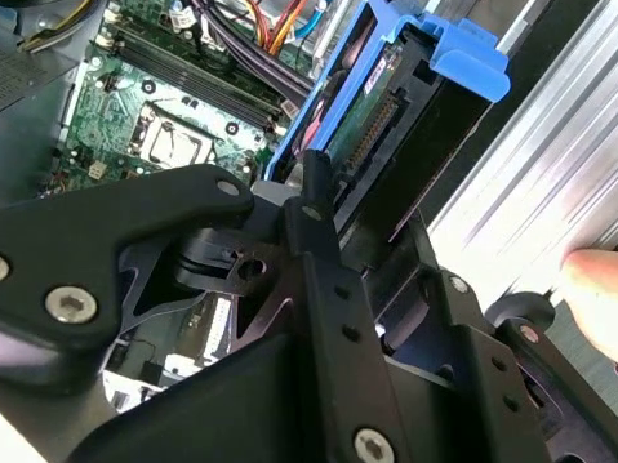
nearest to cam (the spot at pixel 65,174|the spot at pixel 301,235) = spot at pixel 301,235
nearest to cam (the spot at pixel 554,23|the spot at pixel 223,449) = spot at pixel 223,449
nearest to cam (the spot at pixel 600,66|the spot at pixel 559,256) = spot at pixel 600,66
depth reading for the spot at pixel 226,452 (millimetres) = 63
